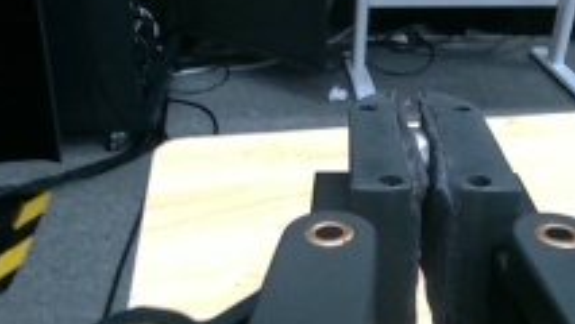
What distance is the spot at [1, 160] from the camera at? 1.39 meters.
Please verify whether the lens is less than 0.7 meters from the spot at [47, 295]. No.
Please determine whether the spot at [284, 157] is closer to the camera than the spot at [176, 9]. Yes.
Which is farther from the spot the photo was taken from, the spot at [419, 195] or the spot at [252, 71]? The spot at [252, 71].
Can you tell how far the spot at [538, 85] is from the camera? 1.94 meters.
If I drew a straight line from the spot at [538, 85] to the spot at [252, 71], how long would it be? 0.99 meters.
Any idea how far the spot at [1, 160] is from the spot at [284, 157]? 1.08 meters.
How distant is the spot at [47, 295] from the spot at [419, 195]? 1.25 meters.
